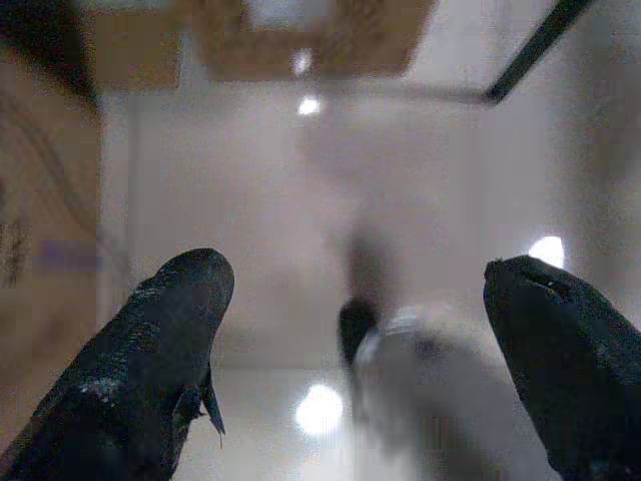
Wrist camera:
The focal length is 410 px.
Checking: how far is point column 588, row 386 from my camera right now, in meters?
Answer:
0.067 m
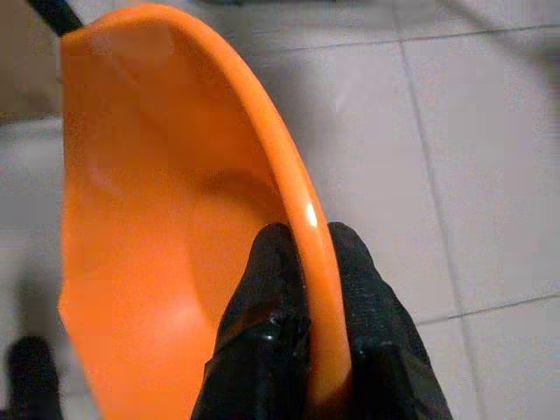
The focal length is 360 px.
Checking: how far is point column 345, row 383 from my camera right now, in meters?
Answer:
0.058 m
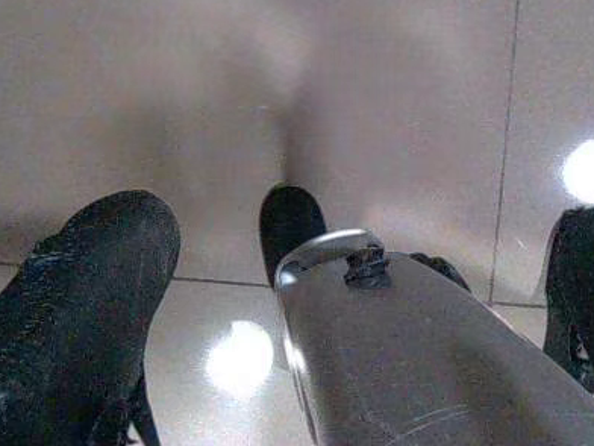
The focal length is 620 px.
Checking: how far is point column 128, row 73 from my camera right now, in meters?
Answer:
0.580 m
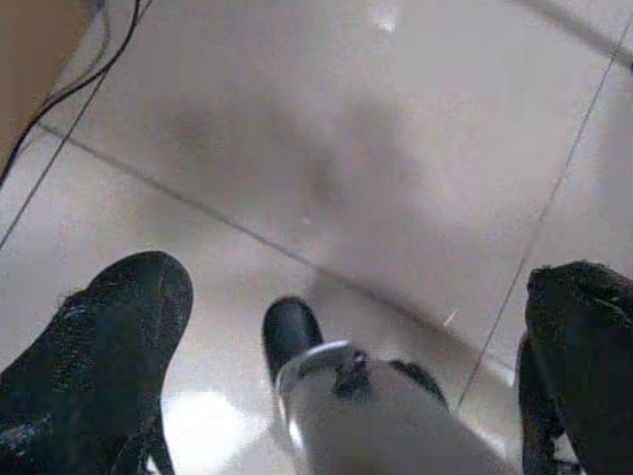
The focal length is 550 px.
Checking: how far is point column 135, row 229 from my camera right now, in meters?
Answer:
0.609 m
